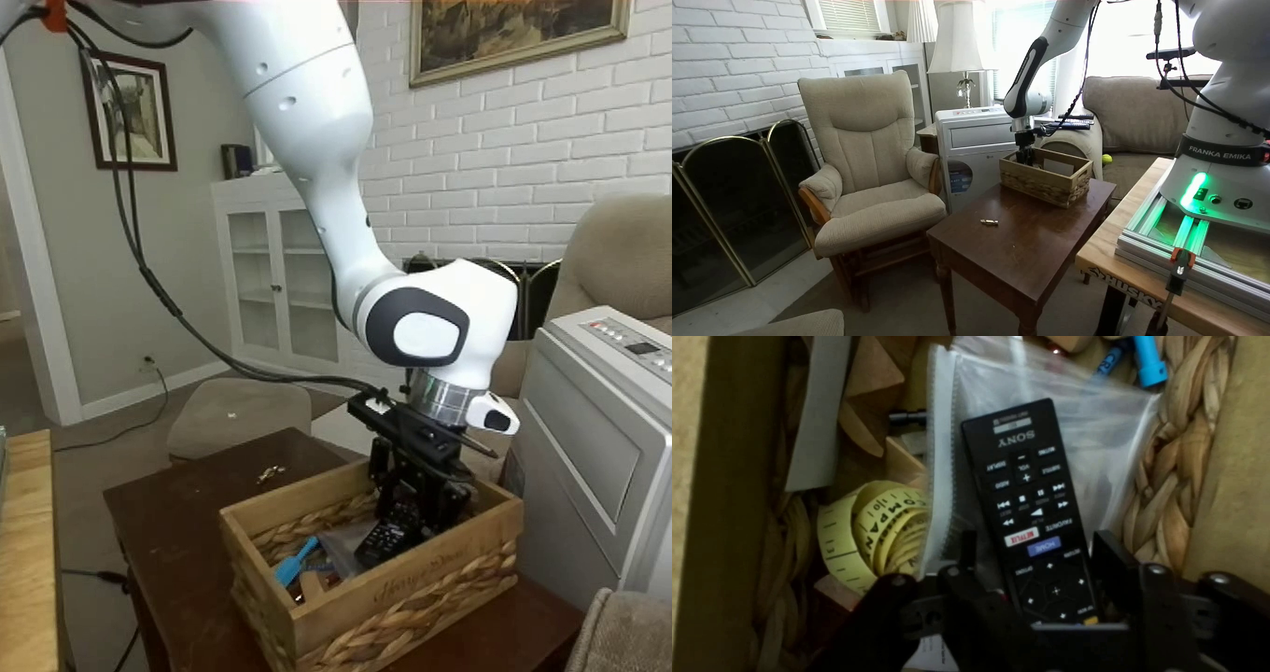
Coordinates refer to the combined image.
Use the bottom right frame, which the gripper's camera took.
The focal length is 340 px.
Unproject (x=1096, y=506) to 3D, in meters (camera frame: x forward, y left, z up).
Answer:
(0.178, -0.064, 0.000)

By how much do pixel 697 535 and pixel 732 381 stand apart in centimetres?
3.7

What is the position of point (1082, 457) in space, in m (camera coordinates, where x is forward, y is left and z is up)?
(0.174, -0.056, 0.025)

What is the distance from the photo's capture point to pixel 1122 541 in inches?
7.21

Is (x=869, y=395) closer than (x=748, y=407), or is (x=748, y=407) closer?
(x=748, y=407)

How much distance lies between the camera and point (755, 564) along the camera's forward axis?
117 millimetres

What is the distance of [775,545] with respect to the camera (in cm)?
12.8

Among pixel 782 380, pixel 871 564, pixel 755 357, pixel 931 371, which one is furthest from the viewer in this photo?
pixel 931 371

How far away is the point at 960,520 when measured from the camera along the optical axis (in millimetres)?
158

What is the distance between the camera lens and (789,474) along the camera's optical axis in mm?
119

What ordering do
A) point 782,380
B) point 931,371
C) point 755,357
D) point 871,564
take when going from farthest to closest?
1. point 931,371
2. point 871,564
3. point 782,380
4. point 755,357

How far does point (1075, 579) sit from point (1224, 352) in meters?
0.121

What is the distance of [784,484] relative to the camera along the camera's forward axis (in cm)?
12.2

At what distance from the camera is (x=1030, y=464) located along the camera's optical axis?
150mm

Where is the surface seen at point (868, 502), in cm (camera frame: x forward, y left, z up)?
(14.9, 4.5, 0.2)

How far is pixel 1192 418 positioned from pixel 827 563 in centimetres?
17.6

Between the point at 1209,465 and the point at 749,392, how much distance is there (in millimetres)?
173

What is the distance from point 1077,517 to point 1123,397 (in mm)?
71

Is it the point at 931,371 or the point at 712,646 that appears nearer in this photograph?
the point at 712,646

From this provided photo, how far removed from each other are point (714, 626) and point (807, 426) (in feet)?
0.230

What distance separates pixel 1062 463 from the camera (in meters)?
0.153

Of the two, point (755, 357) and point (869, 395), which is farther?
point (869, 395)

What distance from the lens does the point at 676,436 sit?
0.067m
